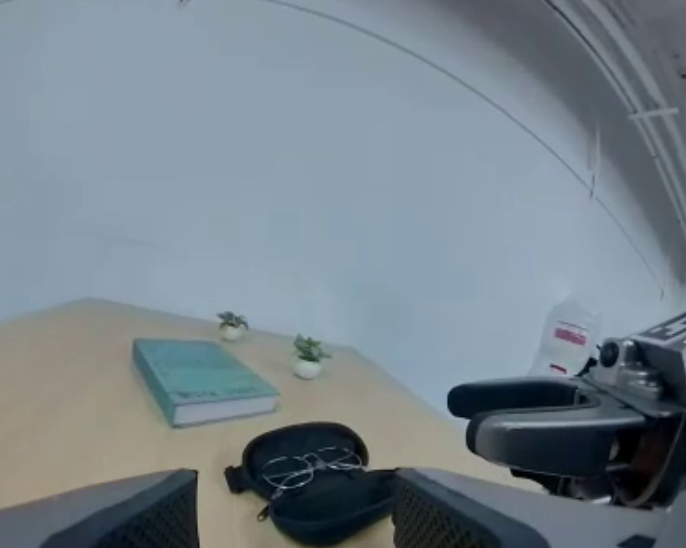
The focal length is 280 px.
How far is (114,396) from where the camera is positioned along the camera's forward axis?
0.927 ft

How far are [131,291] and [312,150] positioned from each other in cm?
85.4

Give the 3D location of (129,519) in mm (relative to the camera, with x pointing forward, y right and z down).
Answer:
(46, -60, 68)

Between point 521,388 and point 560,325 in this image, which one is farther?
point 560,325

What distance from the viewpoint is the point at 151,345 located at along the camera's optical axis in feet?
1.372

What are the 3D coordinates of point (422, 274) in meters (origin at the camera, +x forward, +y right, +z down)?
(1.246, 0.348, -0.001)

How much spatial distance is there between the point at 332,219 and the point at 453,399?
960 mm

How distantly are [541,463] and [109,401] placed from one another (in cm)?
44.1

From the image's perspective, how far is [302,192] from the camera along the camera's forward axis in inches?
41.58

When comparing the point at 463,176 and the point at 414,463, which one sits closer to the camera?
the point at 414,463

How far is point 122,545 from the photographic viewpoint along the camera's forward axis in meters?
0.040

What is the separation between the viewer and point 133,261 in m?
0.841

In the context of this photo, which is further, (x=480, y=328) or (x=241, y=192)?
(x=480, y=328)

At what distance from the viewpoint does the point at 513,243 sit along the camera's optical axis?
1.452 m

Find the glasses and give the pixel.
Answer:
[310,463]

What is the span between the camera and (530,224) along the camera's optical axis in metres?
1.501

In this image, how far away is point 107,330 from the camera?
507 millimetres

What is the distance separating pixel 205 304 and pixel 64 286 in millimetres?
561
